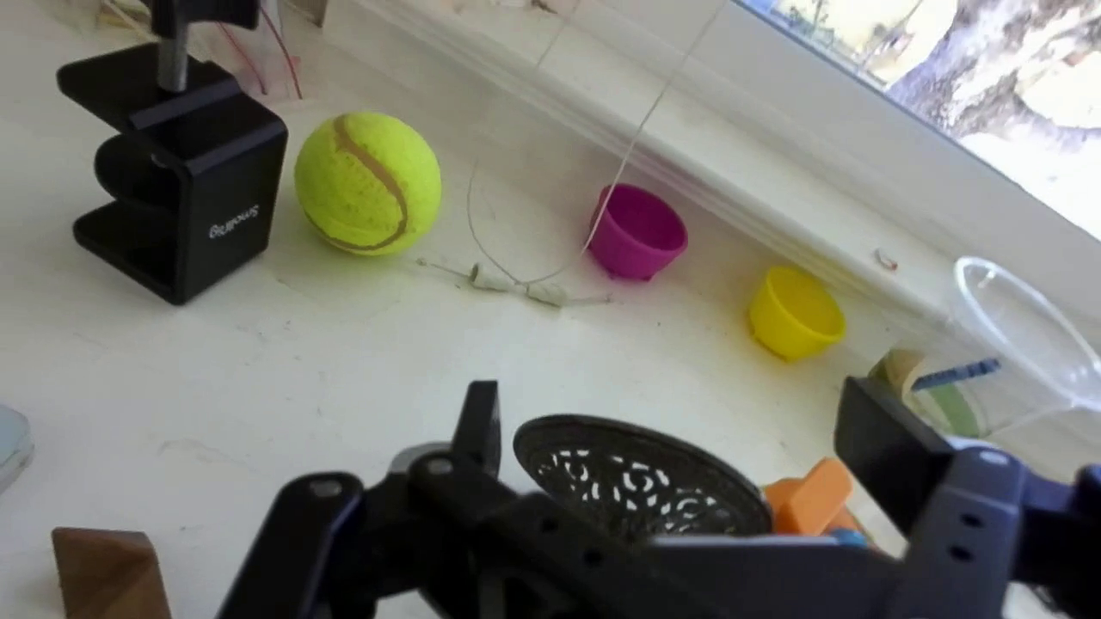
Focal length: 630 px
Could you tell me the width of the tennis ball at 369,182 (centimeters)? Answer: About 6.2 centimeters
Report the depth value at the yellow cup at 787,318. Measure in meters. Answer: About 0.384 meters
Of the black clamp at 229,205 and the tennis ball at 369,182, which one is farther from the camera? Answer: The tennis ball
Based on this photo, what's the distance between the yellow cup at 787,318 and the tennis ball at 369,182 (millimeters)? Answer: About 256 millimeters
